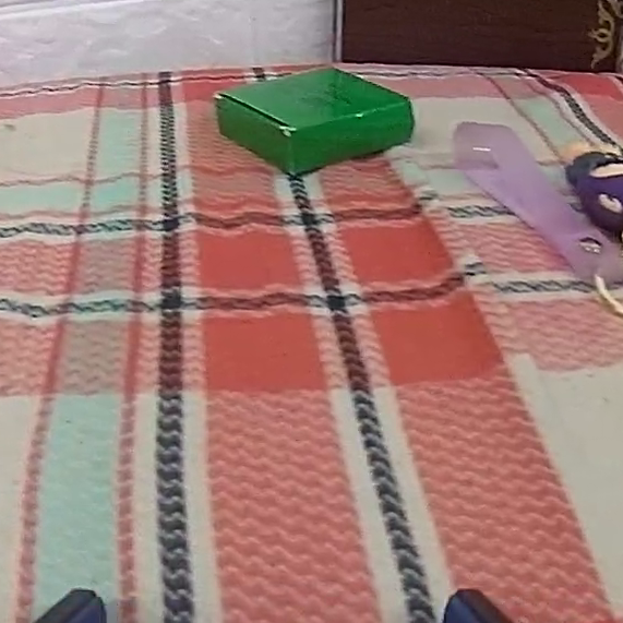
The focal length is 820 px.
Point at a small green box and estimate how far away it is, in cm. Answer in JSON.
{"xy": [314, 118], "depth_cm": 29.1}
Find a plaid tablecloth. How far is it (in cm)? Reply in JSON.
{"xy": [181, 393], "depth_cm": 20.8}
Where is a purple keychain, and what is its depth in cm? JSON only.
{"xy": [601, 206], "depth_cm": 25.4}
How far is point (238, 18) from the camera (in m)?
0.413
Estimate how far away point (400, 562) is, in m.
0.169
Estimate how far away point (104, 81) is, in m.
0.390
